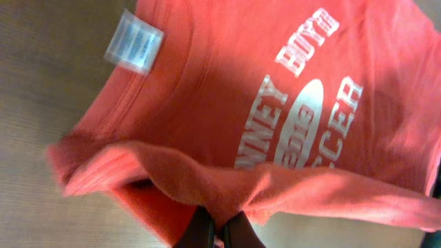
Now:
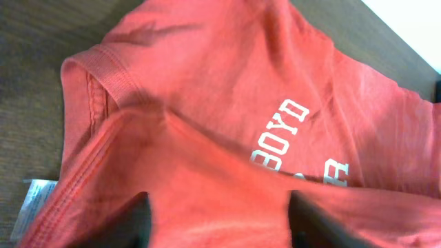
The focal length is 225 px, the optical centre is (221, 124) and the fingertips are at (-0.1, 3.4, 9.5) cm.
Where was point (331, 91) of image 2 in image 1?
[363, 13]
